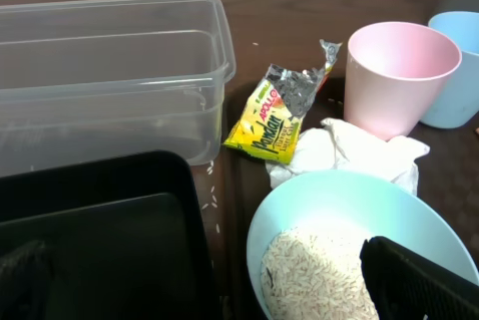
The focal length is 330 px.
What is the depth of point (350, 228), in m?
0.217
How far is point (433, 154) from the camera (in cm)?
28.0
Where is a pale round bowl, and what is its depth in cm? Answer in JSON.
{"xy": [357, 205], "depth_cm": 21.4}
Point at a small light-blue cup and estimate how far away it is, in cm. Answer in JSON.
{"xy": [477, 64], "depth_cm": 24.3}
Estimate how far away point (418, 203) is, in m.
0.196
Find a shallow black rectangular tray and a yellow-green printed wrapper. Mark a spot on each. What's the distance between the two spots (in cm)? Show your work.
Shallow black rectangular tray: pixel (36, 230), depth ≈ 24.1 cm
Yellow-green printed wrapper: pixel (276, 114), depth ≈ 29.5 cm
Gap in the image plane ≈ 20.9 cm
Depth gap = 29.5 − 24.1 = 5.4 cm
Total distance = √(gap in the image plane² + depth gap²) = √(20.9² + 5.4²) = 21.6 cm
